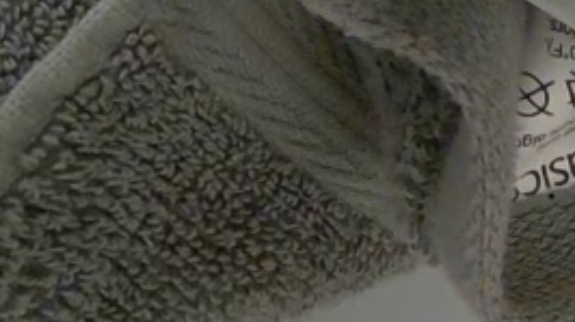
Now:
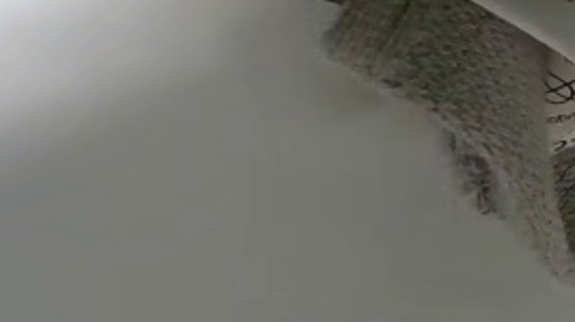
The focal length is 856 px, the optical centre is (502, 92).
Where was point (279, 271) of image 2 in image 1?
[408, 274]
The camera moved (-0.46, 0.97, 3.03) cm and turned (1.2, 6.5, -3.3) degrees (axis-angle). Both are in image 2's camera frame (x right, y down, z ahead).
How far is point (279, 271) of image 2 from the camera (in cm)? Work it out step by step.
In image 1: (408, 274)
Lens distortion: small
Without the rotation = (408, 274) rotated by (-1.2, -6.5, 3.3) degrees = (296, 288)
Parallax in x = 296 - 279 = 17 px
Pixels from centre = 296 - 502 = -206 px
Depth = (focal length · move right - pixels from centre · move ahead) / parallax = (856 · (-0.46) - (-206) · 3.03) / 17 = (-393.76 - (-624.18)) / 17 = 230.42 / 17 = 13.6 cm
